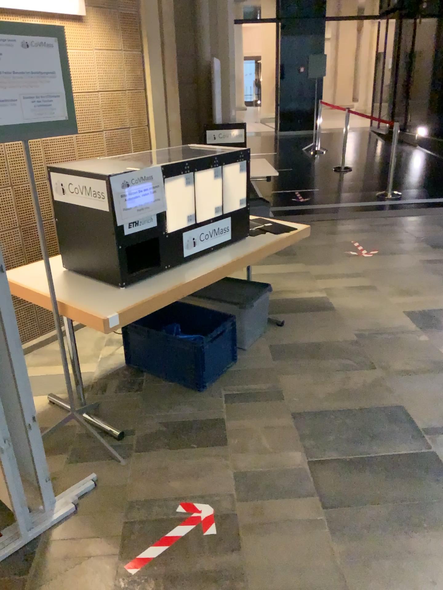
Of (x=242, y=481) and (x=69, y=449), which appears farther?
(x=69, y=449)

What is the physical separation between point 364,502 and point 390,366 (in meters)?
1.11

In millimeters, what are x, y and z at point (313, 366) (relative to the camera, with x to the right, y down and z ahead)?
(561, 469, 2947)

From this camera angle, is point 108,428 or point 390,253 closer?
point 108,428

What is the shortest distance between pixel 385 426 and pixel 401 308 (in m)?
1.45

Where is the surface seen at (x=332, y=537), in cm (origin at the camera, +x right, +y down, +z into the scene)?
(42, 93, 183)

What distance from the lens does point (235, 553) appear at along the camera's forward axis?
5.84ft

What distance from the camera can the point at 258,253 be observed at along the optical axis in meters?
2.74

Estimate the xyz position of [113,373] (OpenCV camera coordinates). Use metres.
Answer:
(-0.65, 0.51, 2.97)

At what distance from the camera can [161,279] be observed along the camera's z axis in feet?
7.66

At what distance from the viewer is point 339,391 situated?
8.83 ft

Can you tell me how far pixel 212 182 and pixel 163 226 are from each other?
41cm

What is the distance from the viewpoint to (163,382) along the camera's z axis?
2.86m

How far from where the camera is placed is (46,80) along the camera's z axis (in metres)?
1.85

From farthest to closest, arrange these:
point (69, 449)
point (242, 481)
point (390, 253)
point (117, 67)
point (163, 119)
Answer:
point (390, 253), point (163, 119), point (117, 67), point (69, 449), point (242, 481)

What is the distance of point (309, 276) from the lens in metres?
4.32

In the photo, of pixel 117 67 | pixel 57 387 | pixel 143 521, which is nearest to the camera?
pixel 143 521

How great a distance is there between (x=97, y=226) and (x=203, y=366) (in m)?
0.99

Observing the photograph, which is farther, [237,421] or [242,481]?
[237,421]

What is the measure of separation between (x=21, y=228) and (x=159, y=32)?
181 centimetres

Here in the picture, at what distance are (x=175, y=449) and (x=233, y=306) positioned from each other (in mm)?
1070

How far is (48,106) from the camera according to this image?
187 centimetres

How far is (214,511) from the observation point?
77.0 inches
